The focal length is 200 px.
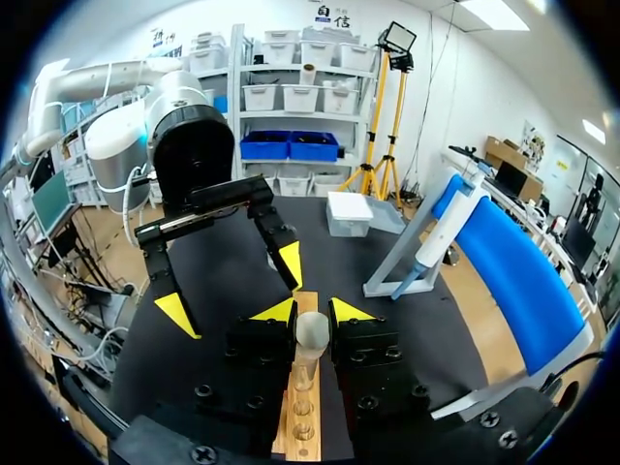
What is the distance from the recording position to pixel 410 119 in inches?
77.43

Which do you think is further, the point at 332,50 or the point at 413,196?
the point at 413,196

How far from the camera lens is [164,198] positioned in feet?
0.46

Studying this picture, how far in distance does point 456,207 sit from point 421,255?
74 millimetres

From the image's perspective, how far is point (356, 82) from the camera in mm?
1252

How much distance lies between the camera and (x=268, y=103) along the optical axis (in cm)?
145.7

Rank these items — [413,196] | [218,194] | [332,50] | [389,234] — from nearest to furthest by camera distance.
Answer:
1. [218,194]
2. [389,234]
3. [332,50]
4. [413,196]

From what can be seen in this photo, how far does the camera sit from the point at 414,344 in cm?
29.0

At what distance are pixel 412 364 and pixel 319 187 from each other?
71.78 inches

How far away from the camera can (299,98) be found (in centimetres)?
135.5

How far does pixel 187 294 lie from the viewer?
1.116 feet

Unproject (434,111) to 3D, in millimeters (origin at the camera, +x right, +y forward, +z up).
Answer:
(1480, 1908, 1410)

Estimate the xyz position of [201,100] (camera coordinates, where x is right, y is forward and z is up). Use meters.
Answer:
(-0.143, 0.193, 0.159)

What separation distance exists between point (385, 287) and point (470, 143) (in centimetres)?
301.1

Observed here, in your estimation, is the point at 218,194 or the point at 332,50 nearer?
the point at 218,194

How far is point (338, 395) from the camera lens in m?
0.22

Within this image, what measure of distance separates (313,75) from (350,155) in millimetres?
869
